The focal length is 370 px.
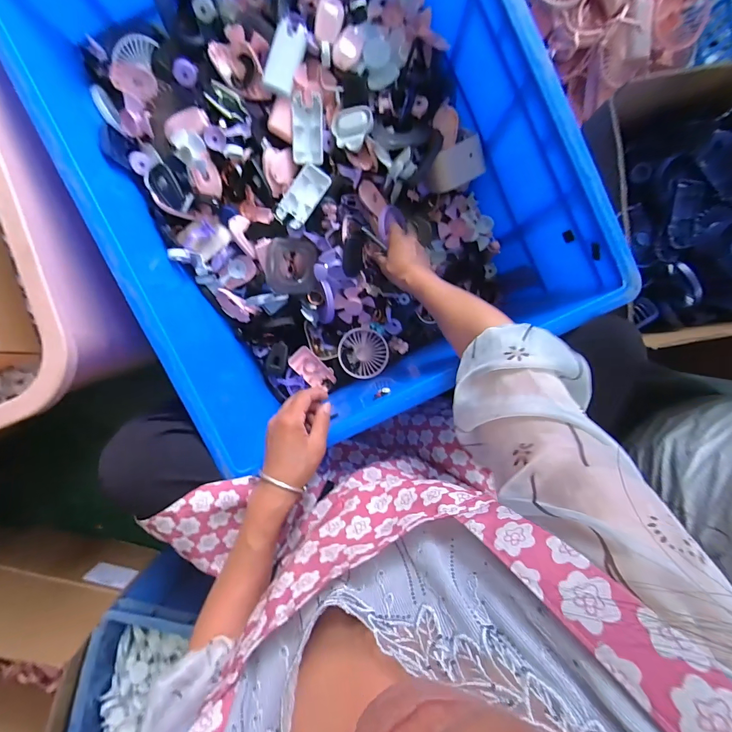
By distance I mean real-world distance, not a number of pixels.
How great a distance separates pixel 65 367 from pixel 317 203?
1.288ft

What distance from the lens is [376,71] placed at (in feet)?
1.748

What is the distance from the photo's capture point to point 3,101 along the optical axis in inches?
16.97

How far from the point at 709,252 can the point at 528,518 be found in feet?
1.953

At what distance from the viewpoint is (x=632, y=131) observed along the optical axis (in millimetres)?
543

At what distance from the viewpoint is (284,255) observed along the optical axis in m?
0.604

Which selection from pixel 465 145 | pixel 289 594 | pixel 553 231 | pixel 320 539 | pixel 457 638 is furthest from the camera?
pixel 465 145

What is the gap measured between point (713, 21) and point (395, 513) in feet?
3.070

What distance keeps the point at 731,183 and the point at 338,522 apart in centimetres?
73.5

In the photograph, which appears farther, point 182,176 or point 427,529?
point 182,176

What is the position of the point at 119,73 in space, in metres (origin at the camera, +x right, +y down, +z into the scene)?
(-0.367, -0.435, 0.535)

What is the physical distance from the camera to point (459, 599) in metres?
0.212

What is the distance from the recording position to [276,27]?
503 millimetres

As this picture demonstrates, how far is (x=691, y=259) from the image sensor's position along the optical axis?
0.563m

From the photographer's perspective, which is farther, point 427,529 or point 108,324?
point 108,324

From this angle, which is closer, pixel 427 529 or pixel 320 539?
pixel 427 529

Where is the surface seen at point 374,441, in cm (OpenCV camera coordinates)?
(1.3, 12.0, 60.1)

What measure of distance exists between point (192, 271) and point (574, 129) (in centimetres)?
55.3

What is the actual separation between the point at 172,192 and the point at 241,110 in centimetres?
16.1

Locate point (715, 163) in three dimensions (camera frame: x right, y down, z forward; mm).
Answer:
(534, -310, 558)

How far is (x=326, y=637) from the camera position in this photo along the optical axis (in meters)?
0.245

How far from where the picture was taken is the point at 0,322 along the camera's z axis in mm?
462

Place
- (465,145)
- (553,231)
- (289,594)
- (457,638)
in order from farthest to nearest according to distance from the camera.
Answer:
(465,145), (553,231), (289,594), (457,638)
